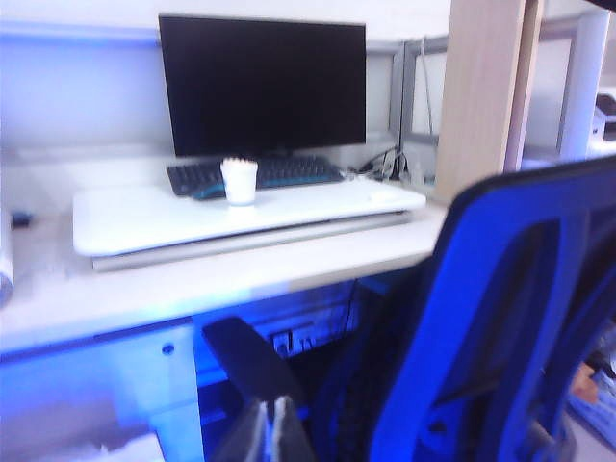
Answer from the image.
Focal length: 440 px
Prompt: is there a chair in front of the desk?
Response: yes, there's a chair with a blue back in front of the desk.

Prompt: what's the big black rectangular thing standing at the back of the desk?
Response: a computer monitor

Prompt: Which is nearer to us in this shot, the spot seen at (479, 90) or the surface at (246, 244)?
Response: surface at (246, 244)

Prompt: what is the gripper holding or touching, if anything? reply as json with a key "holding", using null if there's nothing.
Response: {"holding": null}

